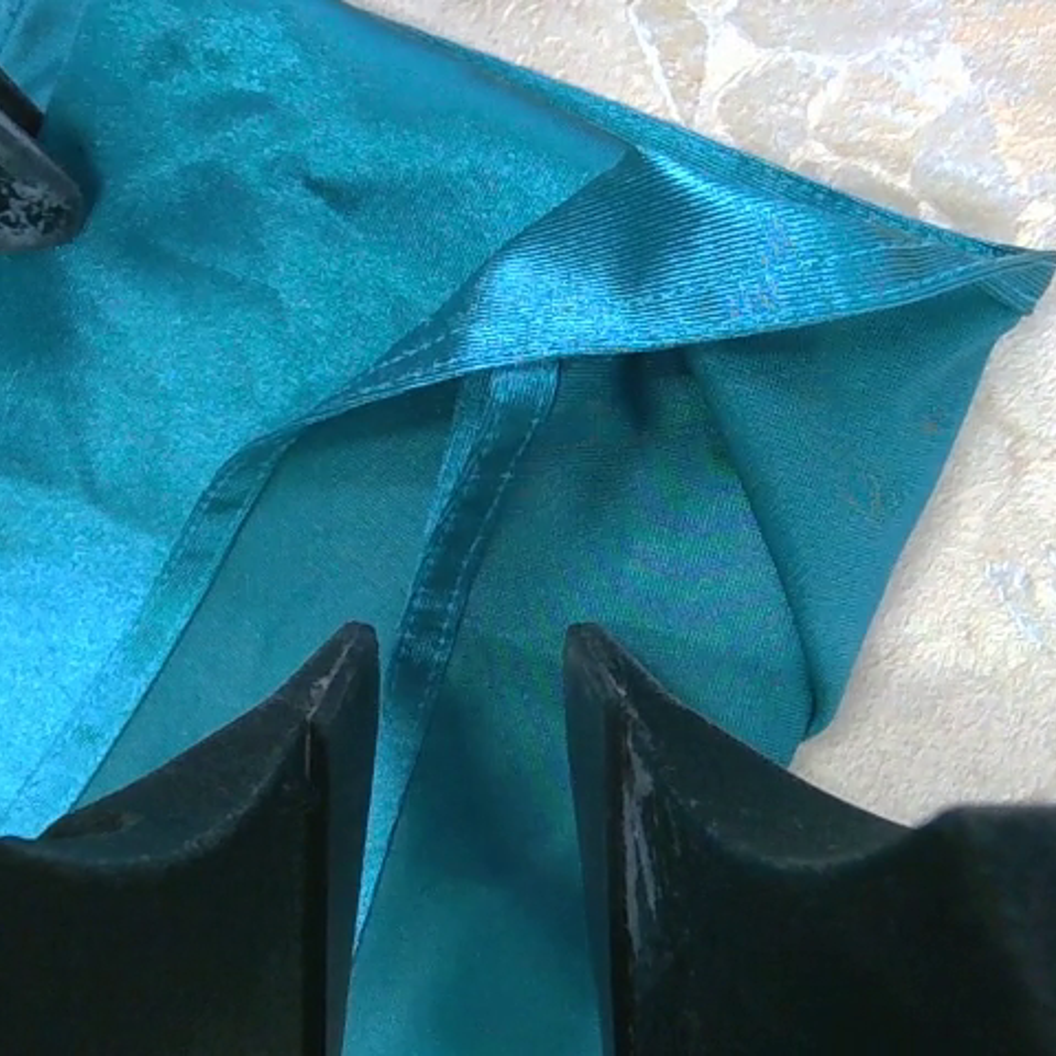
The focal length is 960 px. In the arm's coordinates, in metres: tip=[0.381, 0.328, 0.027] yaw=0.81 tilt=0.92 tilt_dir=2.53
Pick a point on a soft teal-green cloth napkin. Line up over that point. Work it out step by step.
Soft teal-green cloth napkin: at (465, 372)
Where the gripper would land: (480, 636)
Offset right in the picture ~ -0.002 m
Offset up in the picture ~ 0.042 m
Picture right, in the arm's axes = (cos(yaw), sin(yaw)) = (cos(0.81), sin(0.81)) = (0.689, 0.724)
Picture up, in the arm's axes = (-sin(yaw), cos(yaw)) = (-0.724, 0.689)
Move = offset right * picture right + offset up * picture up = -0.002 * (0.689, 0.724) + 0.042 * (-0.724, 0.689) = (-0.032, 0.027) m
New position = tip + move = (0.381, 0.328) + (-0.032, 0.027) = (0.349, 0.355) m
Distance to move = sqrt((-0.032)**2 + 0.027**2) = 0.042 m
Lined up before moving (within 0.02 m)? 0.042 >= 0.02, so no
